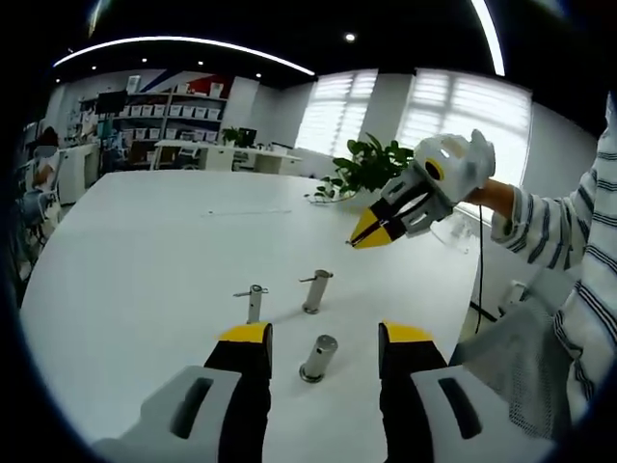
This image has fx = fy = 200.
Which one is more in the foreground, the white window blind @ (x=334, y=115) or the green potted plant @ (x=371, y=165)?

The green potted plant

